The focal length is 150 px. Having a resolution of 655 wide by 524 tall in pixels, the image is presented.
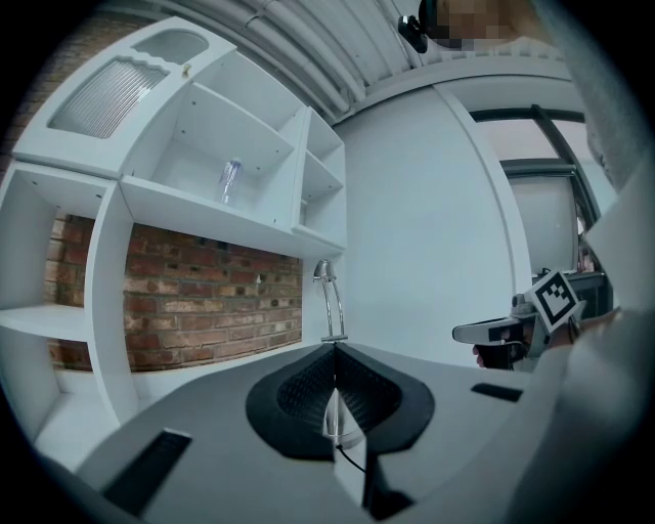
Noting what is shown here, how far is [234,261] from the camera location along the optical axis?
55.9 centimetres

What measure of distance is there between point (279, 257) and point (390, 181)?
2.695 feet

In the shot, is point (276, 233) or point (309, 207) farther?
point (309, 207)

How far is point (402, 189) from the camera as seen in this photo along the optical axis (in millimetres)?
837

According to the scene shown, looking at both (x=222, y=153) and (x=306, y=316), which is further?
(x=306, y=316)

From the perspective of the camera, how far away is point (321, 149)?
0.754m

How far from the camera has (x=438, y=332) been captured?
0.640m

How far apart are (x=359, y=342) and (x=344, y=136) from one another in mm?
1681

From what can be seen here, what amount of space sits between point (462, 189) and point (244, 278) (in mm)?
1162

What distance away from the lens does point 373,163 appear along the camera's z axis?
979mm

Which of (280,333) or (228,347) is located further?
(280,333)

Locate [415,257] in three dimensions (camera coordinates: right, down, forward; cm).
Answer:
(45.4, -3.5, 76.3)

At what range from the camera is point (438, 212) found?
70.8cm

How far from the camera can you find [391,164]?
0.893m

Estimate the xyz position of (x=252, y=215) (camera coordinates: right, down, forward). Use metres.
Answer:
(-0.181, -0.113, 0.329)

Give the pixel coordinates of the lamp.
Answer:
[328,299]

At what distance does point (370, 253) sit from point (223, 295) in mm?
786

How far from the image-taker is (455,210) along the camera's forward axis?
65.4cm
